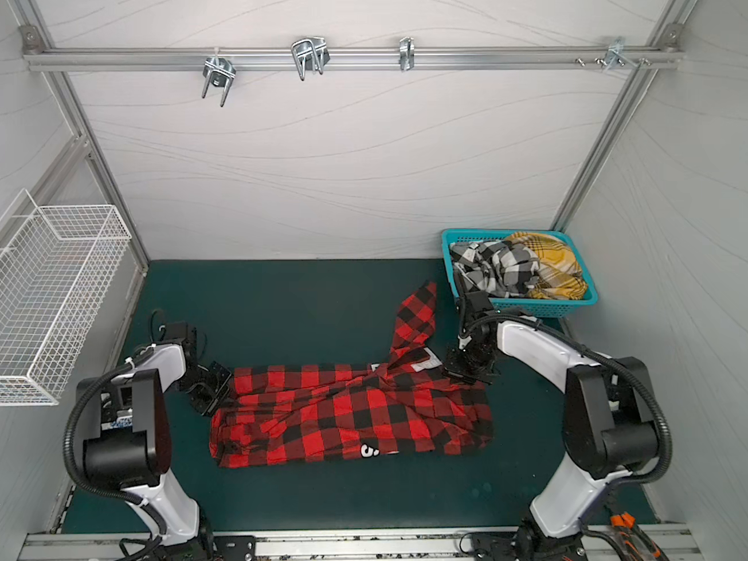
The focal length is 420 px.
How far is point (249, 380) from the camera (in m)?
0.964
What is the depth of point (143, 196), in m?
1.105
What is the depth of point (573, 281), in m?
1.053
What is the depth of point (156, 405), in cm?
49.9
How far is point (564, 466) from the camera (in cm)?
58.2
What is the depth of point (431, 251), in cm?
127.6
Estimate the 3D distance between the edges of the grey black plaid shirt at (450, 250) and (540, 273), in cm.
23.4
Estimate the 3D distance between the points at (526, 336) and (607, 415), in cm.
16.4
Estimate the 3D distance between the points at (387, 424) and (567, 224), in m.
0.755
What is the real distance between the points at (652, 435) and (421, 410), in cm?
48.0
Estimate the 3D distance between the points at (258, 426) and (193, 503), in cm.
25.8
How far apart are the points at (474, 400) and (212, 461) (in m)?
0.580
